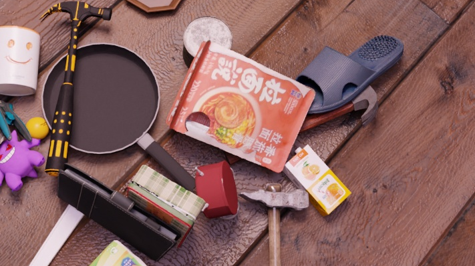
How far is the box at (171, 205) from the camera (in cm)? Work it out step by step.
Endpoints: (128, 181), (193, 224)
Physical size ~ 12.4 cm
Size in the image = sqrt((193 - 128)**2 + (224 - 181)**2) = 78 px
Focal length ~ 610 px
Distance from the camera = focal length * physical size / size in the image = 610 * 12.4 / 78 = 97.0 cm
